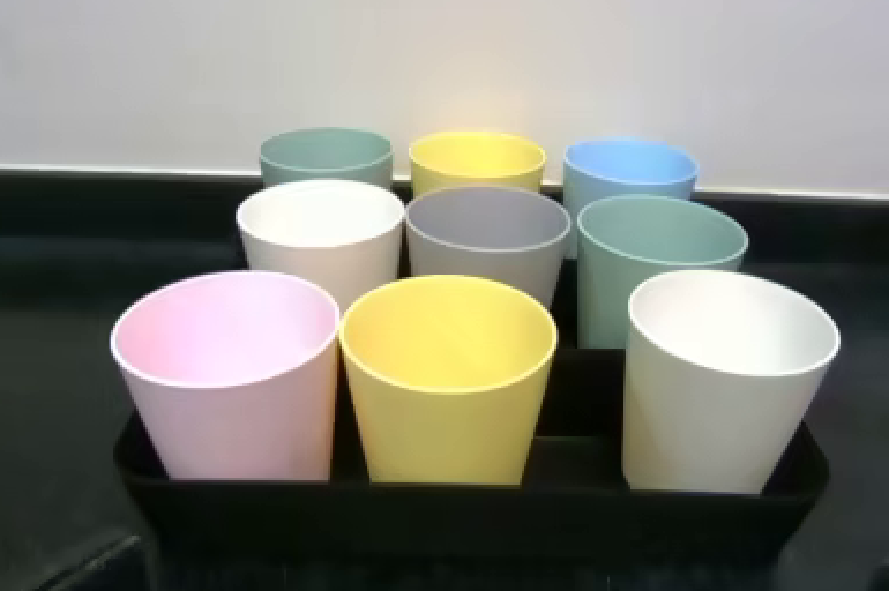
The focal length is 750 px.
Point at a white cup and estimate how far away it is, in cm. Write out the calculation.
Position in the image: (730, 342)
Edge pixels: (726, 490), (736, 273)
Apparent size = √((736 - 726)² + (490 - 273)²) = 217 px
True size ≈ 8.4 cm
Distance = focal length · true size / apparent size = 750 · 8.4 / 217 = 29.0 cm
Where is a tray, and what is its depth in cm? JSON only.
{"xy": [566, 518], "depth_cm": 26.4}
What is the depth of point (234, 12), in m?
0.423
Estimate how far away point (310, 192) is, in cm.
36.4
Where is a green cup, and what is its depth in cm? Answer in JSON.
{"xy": [650, 234], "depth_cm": 36.5}
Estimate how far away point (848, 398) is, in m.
0.375
